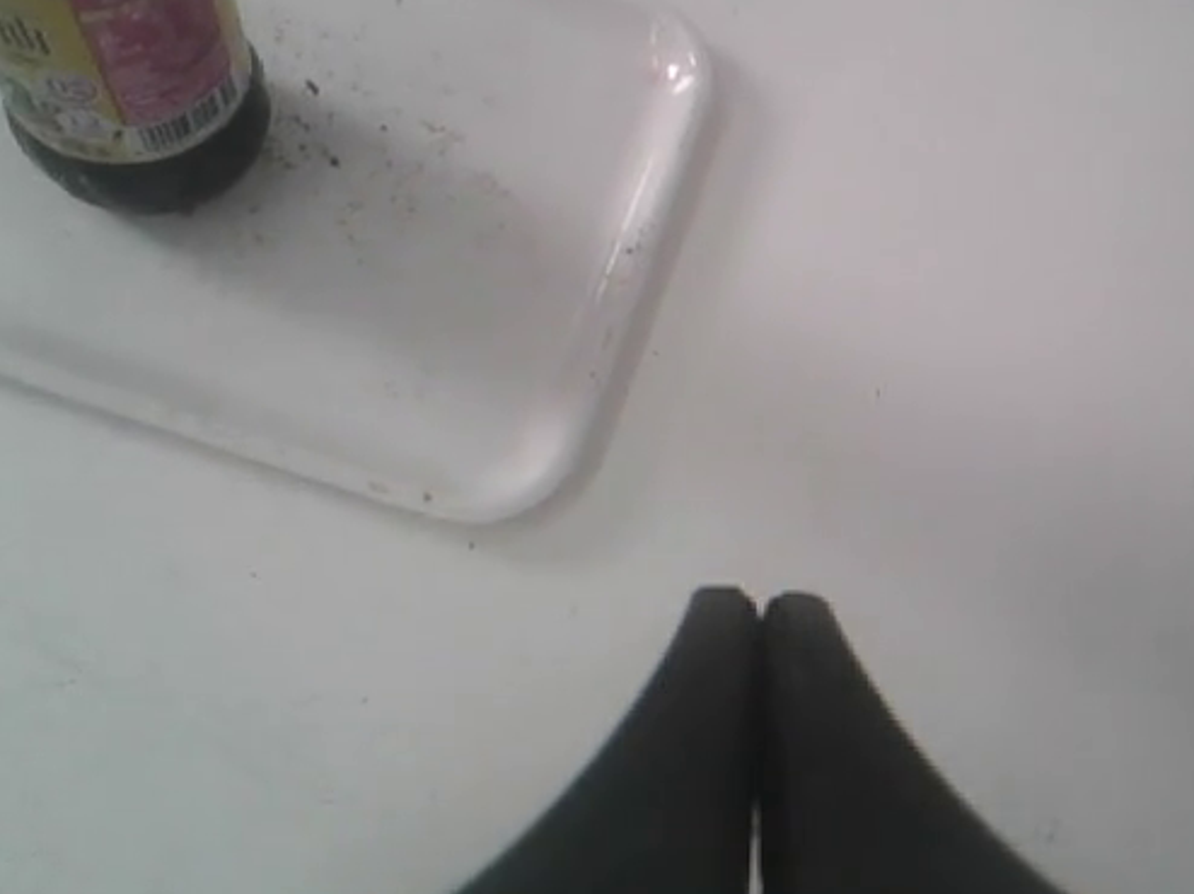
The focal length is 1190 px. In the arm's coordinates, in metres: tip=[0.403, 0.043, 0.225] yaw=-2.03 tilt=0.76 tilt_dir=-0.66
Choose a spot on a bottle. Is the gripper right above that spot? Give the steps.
Bottle: at (126, 71)
Where the gripper would land: (584, 788)
Offset right in the picture ~ -0.122 m
Offset up in the picture ~ 0.153 m
Picture right, in the arm's axes = (cos(yaw), sin(yaw)) = (cos(-2.03), sin(-2.03)) = (-0.443, -0.896)
Picture up, in the arm's axes = (-sin(yaw), cos(yaw)) = (0.896, -0.443)
Move = offset right * picture right + offset up * picture up = -0.122 * (-0.443, -0.896) + 0.153 * (0.896, -0.443) = (0.191, 0.042) m
Target = tip + move = (0.403, 0.043) + (0.191, 0.042) = (0.594, 0.085) m
Distance to move = sqrt(0.191**2 + 0.042**2) = 0.196 m
Lined up (within 0.02 m)? 0.196 >= 0.02, so no
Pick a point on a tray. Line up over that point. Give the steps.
Tray: at (390, 320)
Where the gripper would land: (584, 788)
Offset right in the picture ~ -0.066 m
Offset up in the picture ~ 0.129 m
Picture right, in the arm's axes = (cos(yaw), sin(yaw)) = (cos(-2.03), sin(-2.03)) = (-0.443, -0.896)
Picture up, in the arm's axes = (-sin(yaw), cos(yaw)) = (0.896, -0.443)
Move = offset right * picture right + offset up * picture up = -0.066 * (-0.443, -0.896) + 0.129 * (0.896, -0.443) = (0.145, 0.002) m
Target = tip + move = (0.403, 0.043) + (0.145, 0.002) = (0.548, 0.045) m
Distance to move = sqrt(0.145**2 + 0.002**2) = 0.145 m
Lined up already (within 0.02 m)? 0.145 >= 0.02, so no
